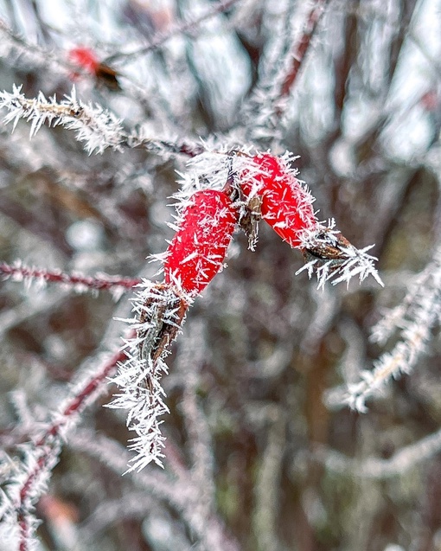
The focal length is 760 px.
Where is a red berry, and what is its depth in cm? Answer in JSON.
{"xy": [201, 241], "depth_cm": 11.5}
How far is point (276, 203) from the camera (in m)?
0.12
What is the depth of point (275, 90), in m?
0.15
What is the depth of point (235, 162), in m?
0.12
